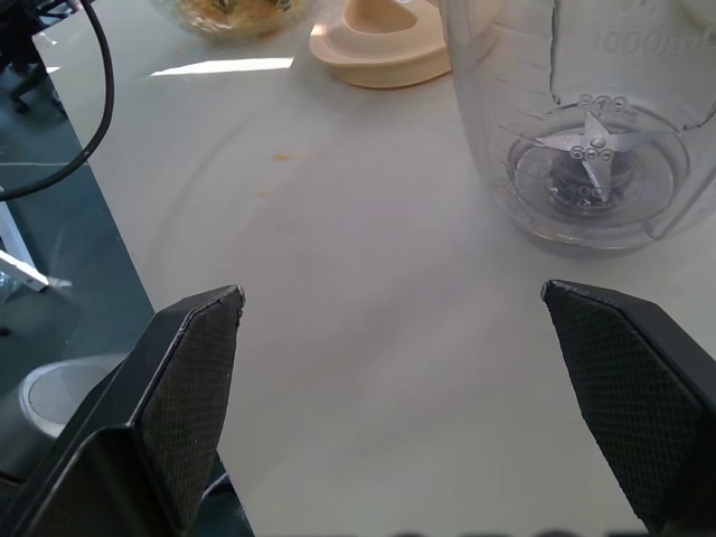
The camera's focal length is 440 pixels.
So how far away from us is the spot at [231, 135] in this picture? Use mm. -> Looks like 314 millimetres.
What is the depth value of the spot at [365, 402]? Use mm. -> I'd estimate 179 millimetres.
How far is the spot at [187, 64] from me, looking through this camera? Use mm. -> Approximately 391 millimetres.
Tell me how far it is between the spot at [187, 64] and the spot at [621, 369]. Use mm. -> Straight line: 423 millimetres.
